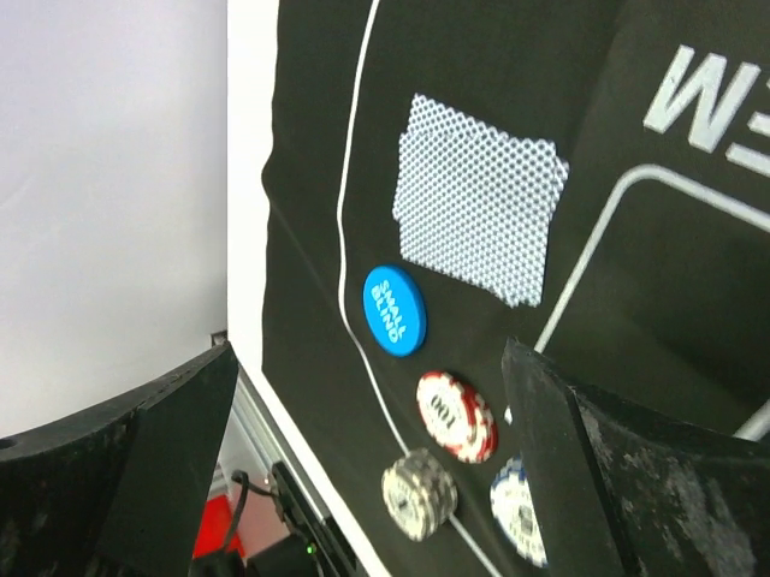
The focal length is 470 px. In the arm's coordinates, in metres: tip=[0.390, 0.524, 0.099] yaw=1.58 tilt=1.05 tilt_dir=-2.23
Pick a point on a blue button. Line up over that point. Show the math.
Blue button: at (394, 307)
Going straight down, the gripper lands at: (525, 304)
Error right in the picture: about -0.081 m
Error up in the picture: about -0.021 m
Picture right, in the arm's axes = (cos(yaw), sin(yaw)) = (cos(1.58), sin(1.58)) = (-0.009, 1.000)
Picture up, in the arm's axes = (-sin(yaw), cos(yaw)) = (-1.000, -0.009)
Move = error right * picture right + error up * picture up = -0.081 * (-0.009, 1.000) + (-0.021) * (-1.000, -0.009) = (0.022, -0.081) m
Goal = tip + move = (0.390, 0.524) + (0.022, -0.081) = (0.412, 0.443) m
Length of the move = sqrt(0.022^2 + (-0.081)^2) = 0.084 m
Lined up before the move (within 0.02 m)? 0.084 >= 0.02, so no
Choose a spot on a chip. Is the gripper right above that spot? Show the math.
Chip: at (418, 489)
Going straight down, the gripper lands at: (525, 304)
Error right in the picture: about -0.047 m
Error up in the picture: about -0.115 m
Picture right, in the arm's axes = (cos(yaw), sin(yaw)) = (cos(1.58), sin(1.58)) = (-0.009, 1.000)
Picture up, in the arm's axes = (-sin(yaw), cos(yaw)) = (-1.000, -0.009)
Move = error right * picture right + error up * picture up = -0.047 * (-0.009, 1.000) + (-0.115) * (-1.000, -0.009) = (0.115, -0.046) m
Goal = tip + move = (0.390, 0.524) + (0.115, -0.046) = (0.505, 0.478) m
Length of the move = sqrt(0.115^2 + (-0.046)^2) = 0.124 m
Lined up (within 0.02 m)? 0.124 >= 0.02, so no
